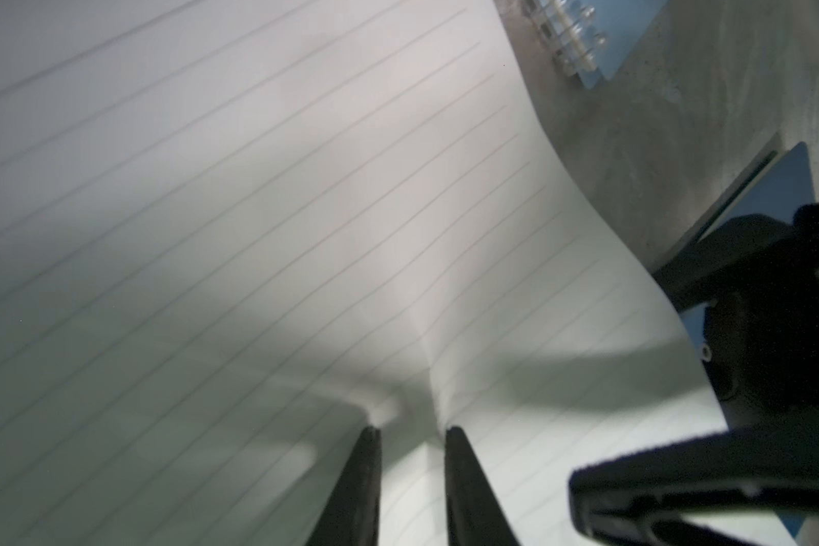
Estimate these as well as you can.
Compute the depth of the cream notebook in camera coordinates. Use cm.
approx. 8.2 centimetres
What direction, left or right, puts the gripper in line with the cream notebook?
left
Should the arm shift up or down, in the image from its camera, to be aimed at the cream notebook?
up
